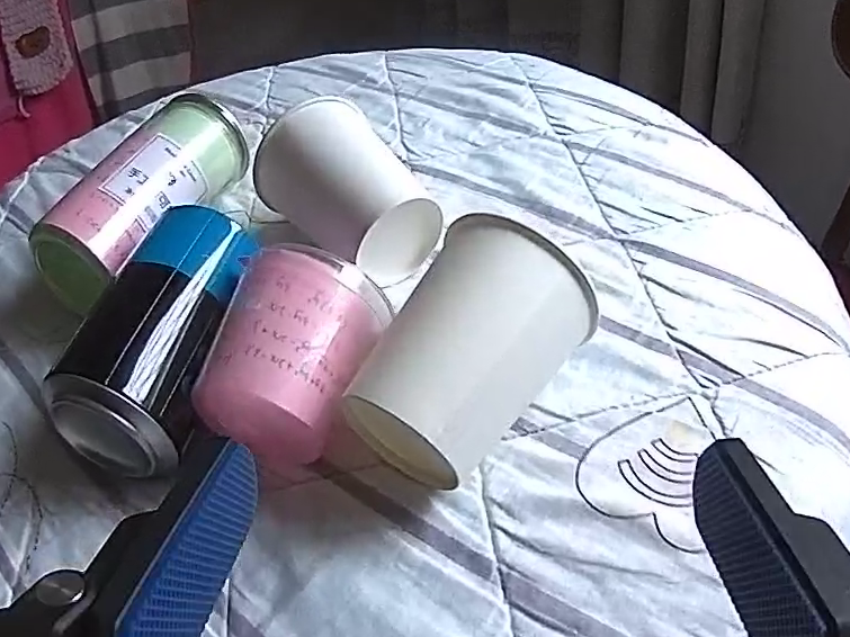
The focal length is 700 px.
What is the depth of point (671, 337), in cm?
30.6
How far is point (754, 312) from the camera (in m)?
0.32
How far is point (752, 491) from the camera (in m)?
0.09
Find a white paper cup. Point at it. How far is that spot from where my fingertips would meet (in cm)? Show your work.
Where the fingertips would meet: at (476, 462), depth ~ 12.9 cm
White paper cup: at (499, 307), depth ~ 24.5 cm
Ahead = object depth - fingertip depth = 24.5 - 12.9 = 11.6 cm
Right of the fingertips ~ 0.9 cm
Down from the fingertips ~ -2.4 cm
Distance = sqrt(ahead**2 + right**2 + down**2) = sqrt(11.6**2 + 0.9**2 + (-2.4)**2) = 11.9 cm
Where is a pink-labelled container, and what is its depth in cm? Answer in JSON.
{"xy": [305, 317], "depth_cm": 25.6}
